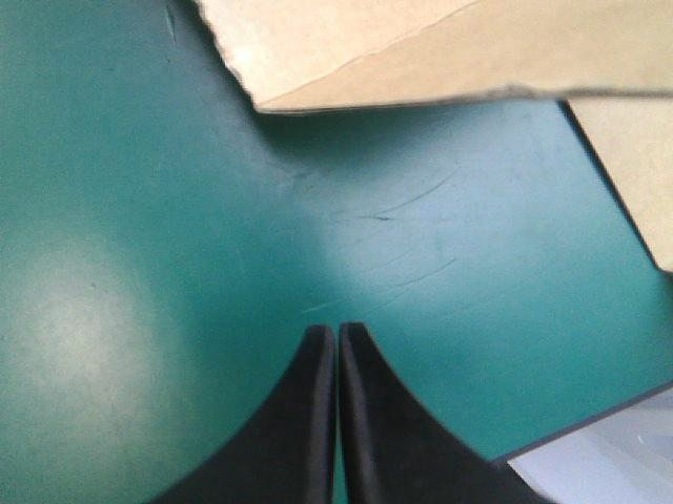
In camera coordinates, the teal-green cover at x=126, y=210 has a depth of 15.9 cm.
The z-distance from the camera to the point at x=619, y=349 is 17.3 cm.
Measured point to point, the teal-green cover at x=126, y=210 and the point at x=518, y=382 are 13.6 cm apart.
